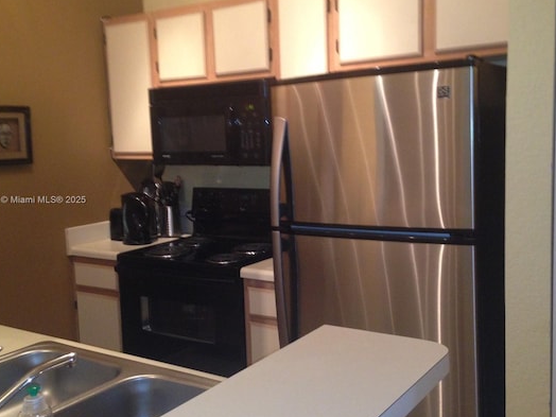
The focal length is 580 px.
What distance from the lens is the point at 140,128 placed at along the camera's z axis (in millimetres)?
3125

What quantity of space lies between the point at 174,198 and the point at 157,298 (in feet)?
2.47

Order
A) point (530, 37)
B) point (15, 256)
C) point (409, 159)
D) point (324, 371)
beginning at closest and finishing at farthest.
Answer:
point (324, 371)
point (530, 37)
point (409, 159)
point (15, 256)

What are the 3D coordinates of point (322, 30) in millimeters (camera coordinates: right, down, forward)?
(191, -772, 2490)

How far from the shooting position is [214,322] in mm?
2552

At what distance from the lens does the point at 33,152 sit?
2.83 m

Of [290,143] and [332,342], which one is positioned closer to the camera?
[332,342]

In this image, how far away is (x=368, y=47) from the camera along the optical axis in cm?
237

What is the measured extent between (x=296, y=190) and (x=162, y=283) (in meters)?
0.91

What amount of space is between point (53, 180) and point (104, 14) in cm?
97

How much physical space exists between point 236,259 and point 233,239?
0.53m

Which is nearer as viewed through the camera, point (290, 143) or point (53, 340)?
point (53, 340)

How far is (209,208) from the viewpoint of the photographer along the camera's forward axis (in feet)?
10.6

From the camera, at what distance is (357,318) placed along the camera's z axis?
2030mm

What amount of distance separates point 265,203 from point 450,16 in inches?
52.1

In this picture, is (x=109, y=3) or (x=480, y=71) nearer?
(x=480, y=71)

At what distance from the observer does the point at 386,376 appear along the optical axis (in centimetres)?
89

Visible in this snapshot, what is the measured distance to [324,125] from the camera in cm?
203

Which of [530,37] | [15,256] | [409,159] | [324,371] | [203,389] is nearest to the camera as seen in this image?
[324,371]

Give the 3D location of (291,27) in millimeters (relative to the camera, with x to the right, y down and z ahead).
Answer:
(60, -813, 2580)

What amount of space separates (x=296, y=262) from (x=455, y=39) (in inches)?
41.1

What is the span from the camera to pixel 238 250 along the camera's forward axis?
282 centimetres

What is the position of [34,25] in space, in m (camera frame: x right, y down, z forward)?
(-1.18, -0.88, 2.81)
